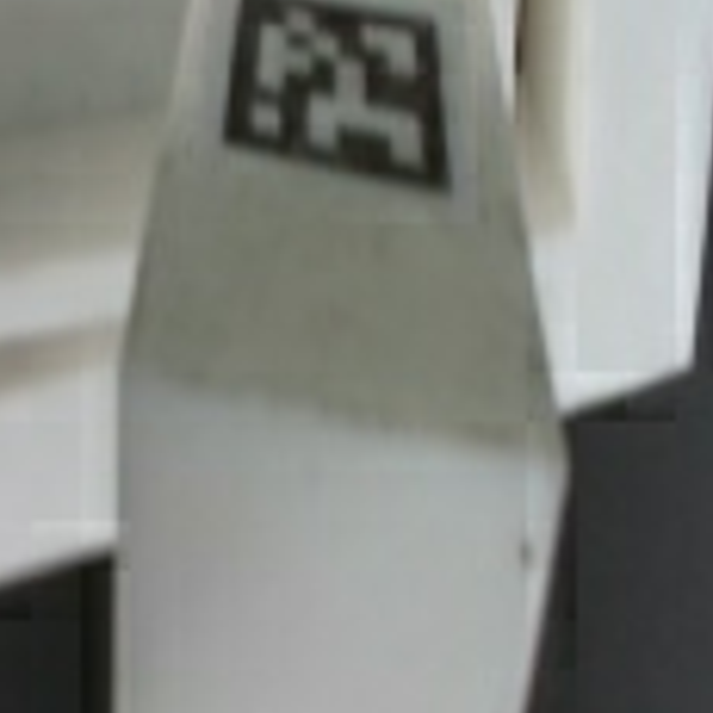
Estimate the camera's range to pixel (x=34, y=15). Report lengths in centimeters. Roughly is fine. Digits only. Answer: 15
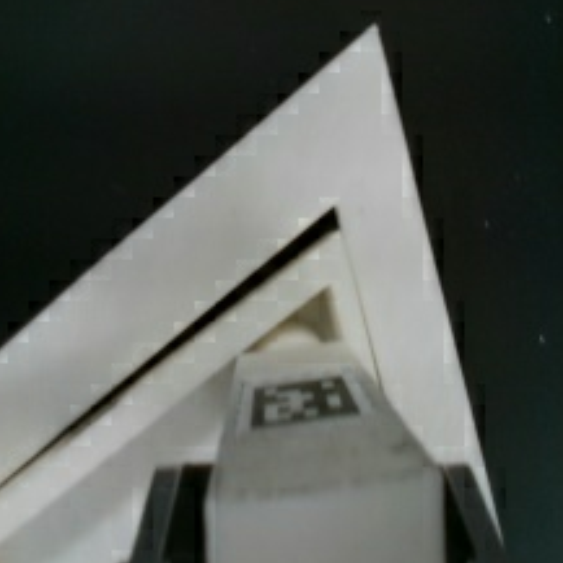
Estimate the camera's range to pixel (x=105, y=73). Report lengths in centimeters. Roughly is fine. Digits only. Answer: 14
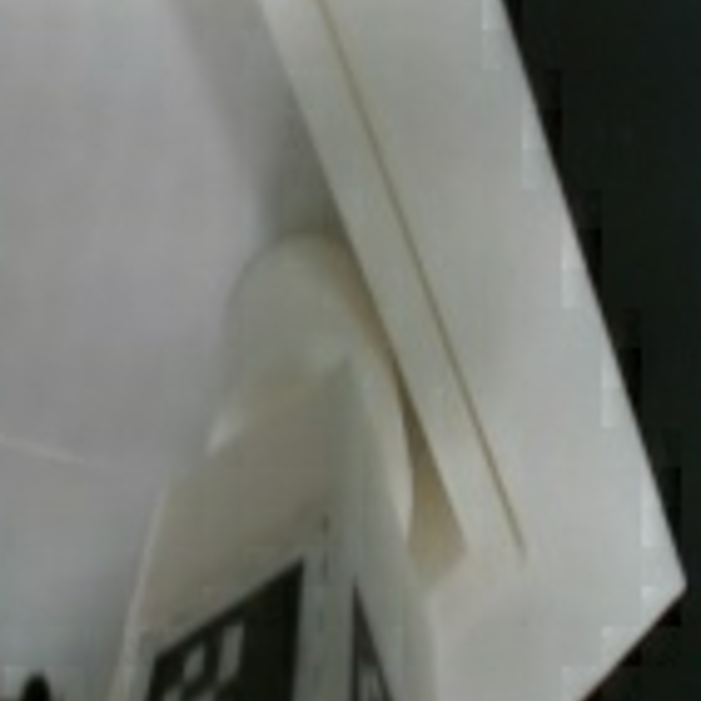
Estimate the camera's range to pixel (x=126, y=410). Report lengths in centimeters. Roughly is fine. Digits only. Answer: 15
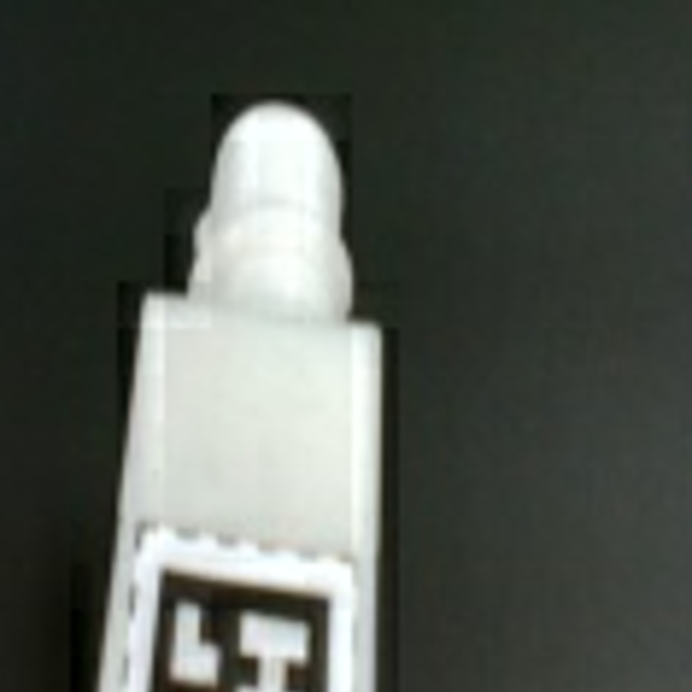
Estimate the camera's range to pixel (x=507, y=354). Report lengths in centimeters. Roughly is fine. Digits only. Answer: 16
